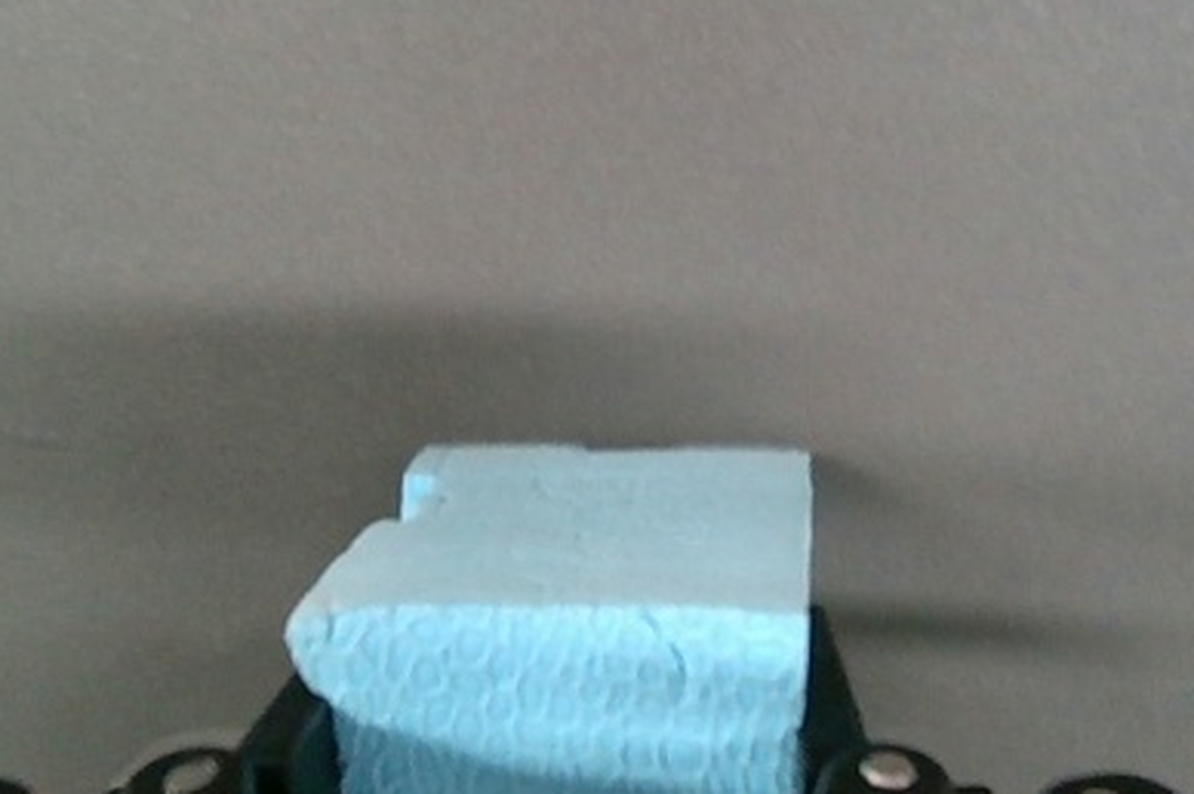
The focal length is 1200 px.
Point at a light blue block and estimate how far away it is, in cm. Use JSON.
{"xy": [558, 657], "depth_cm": 13.5}
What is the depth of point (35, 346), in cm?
19.1
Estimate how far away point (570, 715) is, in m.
0.136
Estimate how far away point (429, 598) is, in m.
0.137
